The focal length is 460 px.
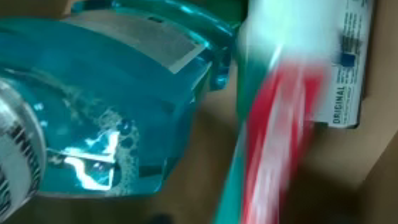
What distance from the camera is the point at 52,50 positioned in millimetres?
120

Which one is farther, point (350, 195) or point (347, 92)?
point (350, 195)

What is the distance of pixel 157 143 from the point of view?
0.379 ft

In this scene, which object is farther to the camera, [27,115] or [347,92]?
[347,92]

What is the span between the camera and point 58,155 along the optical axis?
10.6cm

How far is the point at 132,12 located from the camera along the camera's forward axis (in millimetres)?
175

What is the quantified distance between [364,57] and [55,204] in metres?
0.147

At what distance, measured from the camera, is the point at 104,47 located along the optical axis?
0.423 ft

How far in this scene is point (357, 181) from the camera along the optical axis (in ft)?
0.781

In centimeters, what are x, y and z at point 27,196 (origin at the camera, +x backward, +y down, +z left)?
(-10.1, 1.7, 3.5)

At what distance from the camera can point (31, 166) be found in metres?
0.100

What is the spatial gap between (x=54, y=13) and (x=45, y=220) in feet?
0.334

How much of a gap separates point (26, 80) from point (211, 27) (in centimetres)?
9.6

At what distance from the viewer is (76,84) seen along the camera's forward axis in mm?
111

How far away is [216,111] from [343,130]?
0.067m

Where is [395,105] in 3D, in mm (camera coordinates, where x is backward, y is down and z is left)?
(-220, -3, -98)

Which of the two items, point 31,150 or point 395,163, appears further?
point 395,163
